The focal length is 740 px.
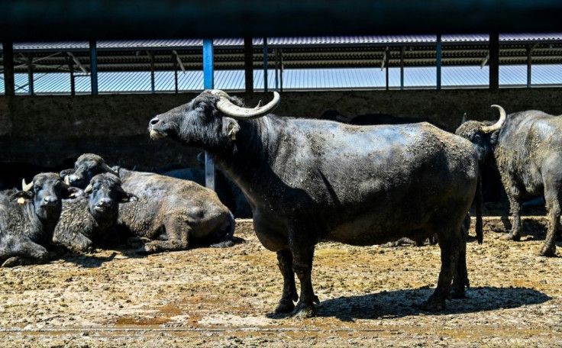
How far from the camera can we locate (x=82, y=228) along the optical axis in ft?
40.5

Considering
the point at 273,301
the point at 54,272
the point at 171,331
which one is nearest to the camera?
the point at 171,331

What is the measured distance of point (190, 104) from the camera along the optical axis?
7.69 metres

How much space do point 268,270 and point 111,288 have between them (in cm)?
217

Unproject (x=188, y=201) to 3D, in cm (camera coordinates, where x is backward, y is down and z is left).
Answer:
(-1291, 49, 160)

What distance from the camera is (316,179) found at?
7.50 meters

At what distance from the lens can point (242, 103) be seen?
790cm

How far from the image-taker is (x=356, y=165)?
299 inches

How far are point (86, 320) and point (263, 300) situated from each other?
1.90 metres

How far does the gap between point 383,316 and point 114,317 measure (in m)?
2.64

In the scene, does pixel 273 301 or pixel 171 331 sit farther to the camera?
pixel 273 301

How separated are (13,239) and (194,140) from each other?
463 cm

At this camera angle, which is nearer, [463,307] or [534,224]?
[463,307]

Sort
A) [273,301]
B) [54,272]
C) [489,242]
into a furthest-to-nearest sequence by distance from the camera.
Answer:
[489,242], [54,272], [273,301]

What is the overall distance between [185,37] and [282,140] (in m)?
6.42

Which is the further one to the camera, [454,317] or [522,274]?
[522,274]

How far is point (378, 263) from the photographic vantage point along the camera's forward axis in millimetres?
10359

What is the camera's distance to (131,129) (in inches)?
712

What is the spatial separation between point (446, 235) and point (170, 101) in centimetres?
1146

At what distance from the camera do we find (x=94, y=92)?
720 inches

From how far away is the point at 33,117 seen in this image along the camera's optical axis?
18172 mm

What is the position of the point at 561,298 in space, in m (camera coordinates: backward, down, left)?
(-7.83, 1.32, -2.96)

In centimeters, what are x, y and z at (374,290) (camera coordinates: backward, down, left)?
(-849, 133, -107)
